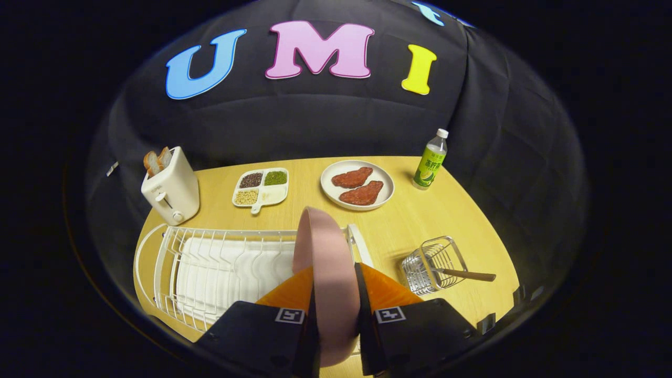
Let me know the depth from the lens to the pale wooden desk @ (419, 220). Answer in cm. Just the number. 39.1
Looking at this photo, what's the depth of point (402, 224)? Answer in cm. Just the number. 37.9
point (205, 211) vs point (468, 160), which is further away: point (468, 160)
